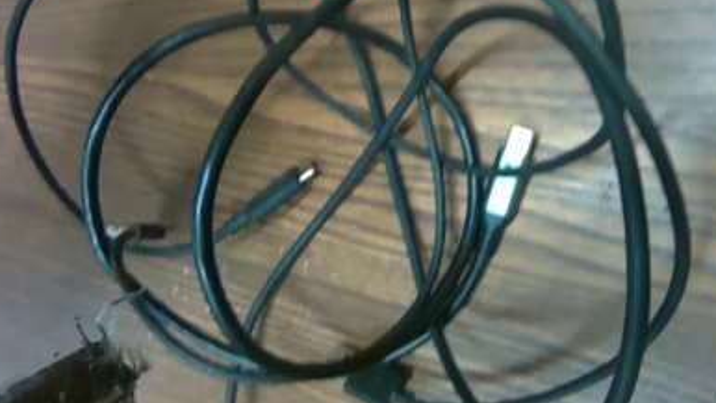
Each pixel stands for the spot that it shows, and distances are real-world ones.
| Euclidean distance the spot at (553,337) to the spot at (460,225) | 5 centimetres |
| the spot at (460,225) depth (from camera) | 20 centimetres |
| Distance (the spot at (52,312), the spot at (700,90)) | 31 centimetres |
